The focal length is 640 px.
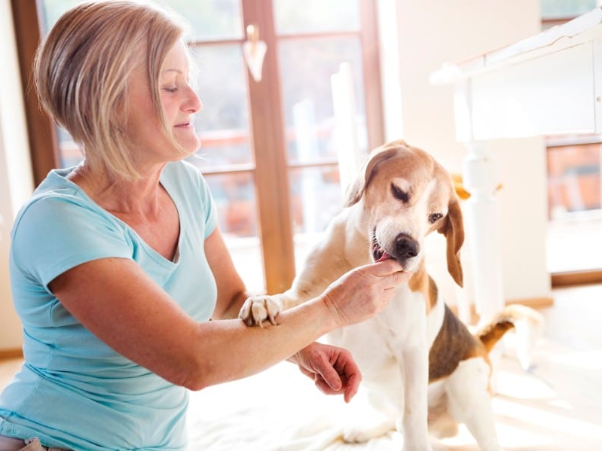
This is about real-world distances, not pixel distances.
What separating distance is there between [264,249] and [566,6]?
170 cm

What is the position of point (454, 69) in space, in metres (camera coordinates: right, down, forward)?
(0.40, -0.41, 1.70)

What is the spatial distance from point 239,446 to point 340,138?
884mm

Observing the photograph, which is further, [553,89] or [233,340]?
[553,89]

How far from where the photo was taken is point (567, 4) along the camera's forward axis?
2.81m

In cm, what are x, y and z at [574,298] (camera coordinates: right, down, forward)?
(116, 31, 276)

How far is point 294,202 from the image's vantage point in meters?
2.92

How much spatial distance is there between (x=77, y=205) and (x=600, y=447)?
126 cm

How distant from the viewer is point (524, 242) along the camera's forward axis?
2.71 meters

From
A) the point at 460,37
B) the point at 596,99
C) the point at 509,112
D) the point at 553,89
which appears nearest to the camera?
the point at 596,99

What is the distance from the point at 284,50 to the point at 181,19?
5.78 ft

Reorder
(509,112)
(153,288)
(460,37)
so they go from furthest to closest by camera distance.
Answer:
(460,37) → (509,112) → (153,288)

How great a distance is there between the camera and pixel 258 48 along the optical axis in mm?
2652

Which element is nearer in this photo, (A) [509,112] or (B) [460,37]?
(A) [509,112]

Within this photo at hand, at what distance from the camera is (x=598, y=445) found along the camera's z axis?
1.48 m

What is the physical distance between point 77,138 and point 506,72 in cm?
99

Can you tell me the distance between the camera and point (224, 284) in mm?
1349

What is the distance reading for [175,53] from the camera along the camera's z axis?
1.05 m

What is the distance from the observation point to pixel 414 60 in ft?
8.43

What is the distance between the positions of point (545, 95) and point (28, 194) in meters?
2.10

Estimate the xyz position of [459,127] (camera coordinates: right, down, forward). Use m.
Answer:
(0.44, -0.27, 1.79)

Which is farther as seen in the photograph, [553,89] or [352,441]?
[352,441]

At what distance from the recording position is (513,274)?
107 inches
